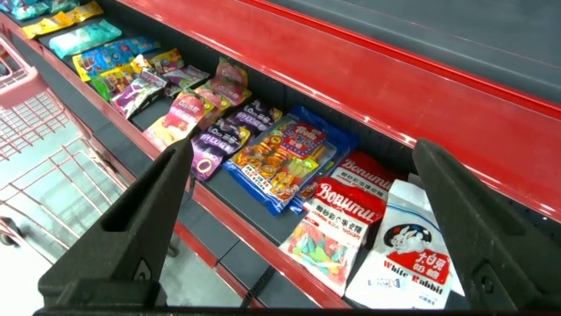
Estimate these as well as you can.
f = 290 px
Of pixel 513,39 and pixel 60,283, the more remote from the camera is pixel 513,39.
The distance separating pixel 328,168 and pixel 513,39 is roughly 45.4 cm.
Pixel 86,64 sits 83.4 cm from the camera.
Pixel 328,168 sits 59.3 cm from the camera.
Taking depth into account, pixel 489,198 and pixel 326,247 are 42.7 cm apart.
From where the picture was taken, pixel 326,247 is about 49.3 cm away.
Pixel 489,198 has a depth from the camera of 8.9 cm.
Pixel 138,204 has a depth from the camera of 9.2 cm.
